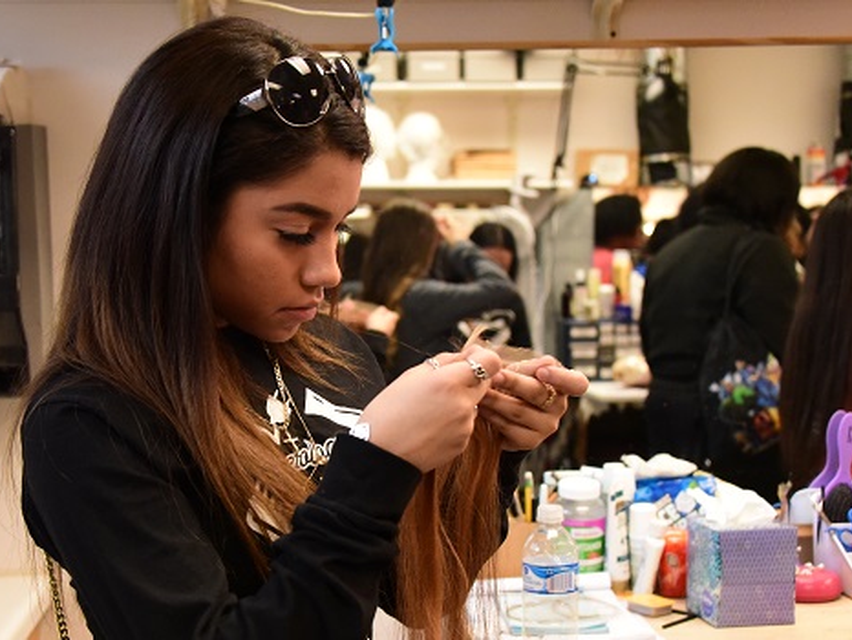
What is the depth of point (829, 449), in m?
2.02
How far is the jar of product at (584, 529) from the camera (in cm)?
194.4
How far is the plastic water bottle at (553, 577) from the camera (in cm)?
173.3
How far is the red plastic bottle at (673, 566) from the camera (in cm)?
190.2
